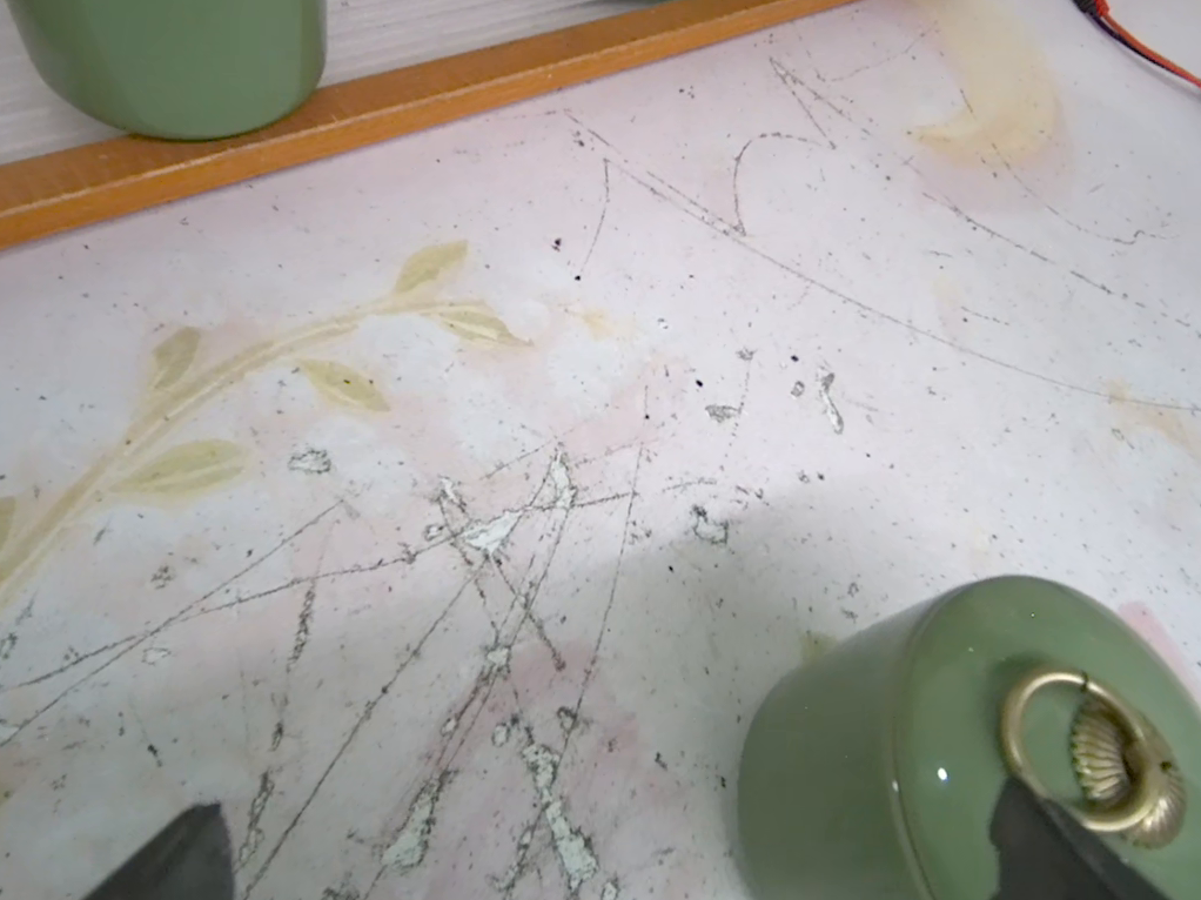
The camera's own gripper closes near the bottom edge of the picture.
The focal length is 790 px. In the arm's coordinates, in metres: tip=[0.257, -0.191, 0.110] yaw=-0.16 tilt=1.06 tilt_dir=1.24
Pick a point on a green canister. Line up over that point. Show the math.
Green canister: at (1007, 678)
Going straight down, the gripper lands at: (497, 894)
Gap right in the picture ≈ 0.076 m
Gap up in the picture ≈ 0.027 m
Picture right, in the arm's axes = (cos(yaw), sin(yaw)) = (cos(-0.16), sin(-0.16)) = (0.987, -0.159)
Picture up, in the arm's axes = (-sin(yaw), cos(yaw)) = (0.159, 0.987)
Move = gap right · picture right + gap up · picture up = 0.076 · (0.987, -0.159) + 0.027 · (0.159, 0.987) = (0.079, 0.015) m
Target = tip + move = (0.257, -0.191) + (0.079, 0.015) = (0.336, -0.176) m
Length of the move = √(0.079² + 0.015²) = 0.080 m
Lined up to begin with (within 0.02 m)? 0.080 ≥ 0.02, so no
